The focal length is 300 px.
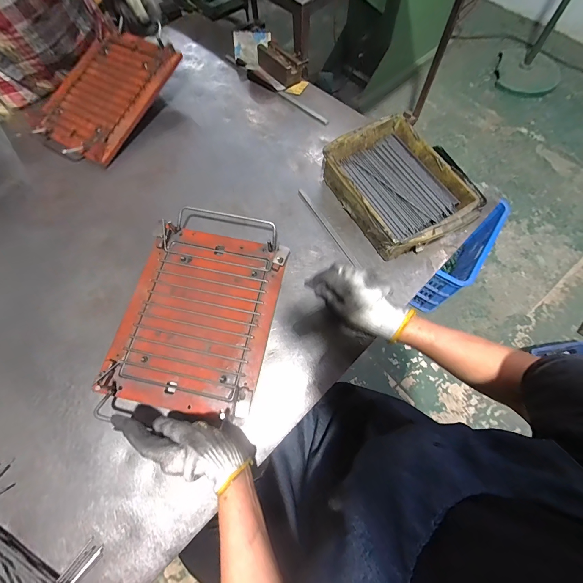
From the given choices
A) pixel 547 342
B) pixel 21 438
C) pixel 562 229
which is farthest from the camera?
pixel 562 229

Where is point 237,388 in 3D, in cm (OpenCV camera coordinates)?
(-8.2, 14.9, 45.6)

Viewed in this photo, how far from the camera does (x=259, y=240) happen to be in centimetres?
54.5

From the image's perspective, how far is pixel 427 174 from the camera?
54.4 cm

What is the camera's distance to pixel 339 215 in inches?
22.69

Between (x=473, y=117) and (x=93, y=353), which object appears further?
(x=473, y=117)

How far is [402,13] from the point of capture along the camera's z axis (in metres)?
1.46

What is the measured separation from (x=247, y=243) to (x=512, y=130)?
1812mm

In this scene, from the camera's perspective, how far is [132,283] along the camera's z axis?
21.38 inches

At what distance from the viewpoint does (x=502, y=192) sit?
1350mm

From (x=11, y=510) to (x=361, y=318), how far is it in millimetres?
556

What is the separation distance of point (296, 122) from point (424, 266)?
0.43m

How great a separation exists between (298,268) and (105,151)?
1.586 ft

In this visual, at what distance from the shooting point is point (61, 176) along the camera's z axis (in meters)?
0.62

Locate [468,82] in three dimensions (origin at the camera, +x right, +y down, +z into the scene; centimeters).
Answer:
(100.5, -119.0, 168.3)

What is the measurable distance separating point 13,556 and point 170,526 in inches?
8.02

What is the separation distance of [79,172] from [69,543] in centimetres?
64.9

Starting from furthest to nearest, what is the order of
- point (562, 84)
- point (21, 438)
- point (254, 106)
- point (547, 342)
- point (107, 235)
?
point (562, 84)
point (547, 342)
point (254, 106)
point (107, 235)
point (21, 438)

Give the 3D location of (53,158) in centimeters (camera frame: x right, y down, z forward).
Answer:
(-51.4, -28.7, 63.9)

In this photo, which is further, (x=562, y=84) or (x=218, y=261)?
(x=562, y=84)

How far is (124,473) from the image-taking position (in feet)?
1.40

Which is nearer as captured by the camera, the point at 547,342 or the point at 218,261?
the point at 218,261

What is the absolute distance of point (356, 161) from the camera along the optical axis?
57.8 centimetres
